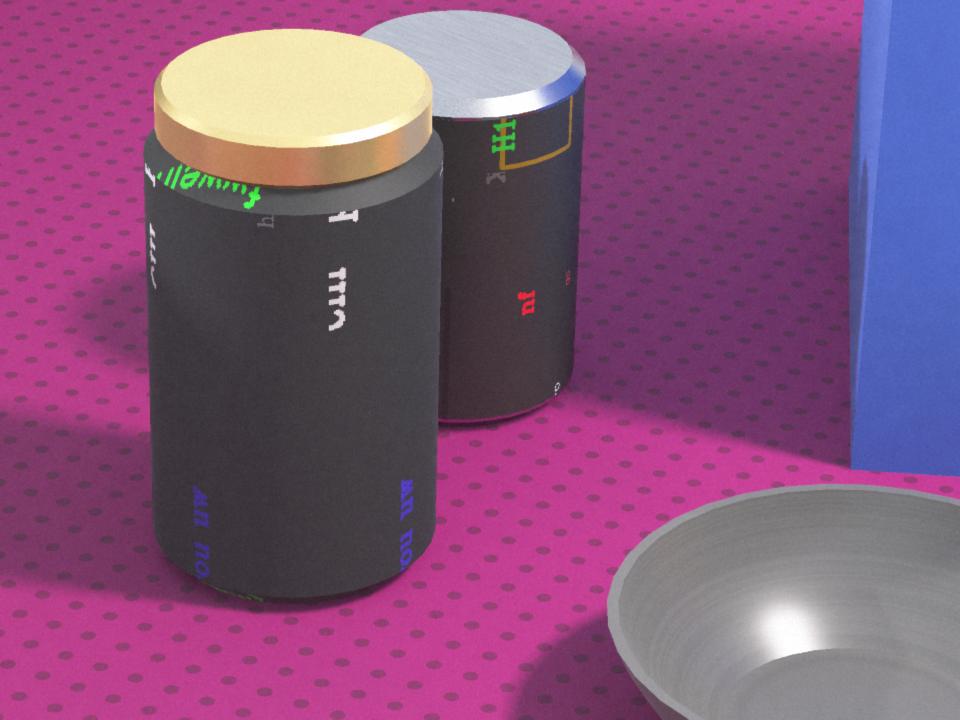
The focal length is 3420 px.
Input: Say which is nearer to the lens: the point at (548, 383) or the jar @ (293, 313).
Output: The jar @ (293, 313).
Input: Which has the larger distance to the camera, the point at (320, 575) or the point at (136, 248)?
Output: The point at (136, 248).
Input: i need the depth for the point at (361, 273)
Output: 35.7 in.
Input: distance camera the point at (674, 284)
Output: 44.6 in.
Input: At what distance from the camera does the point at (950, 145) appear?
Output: 38.4 in.
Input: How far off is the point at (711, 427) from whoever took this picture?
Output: 41.4 in.
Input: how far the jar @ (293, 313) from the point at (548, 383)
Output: 6.3 in.
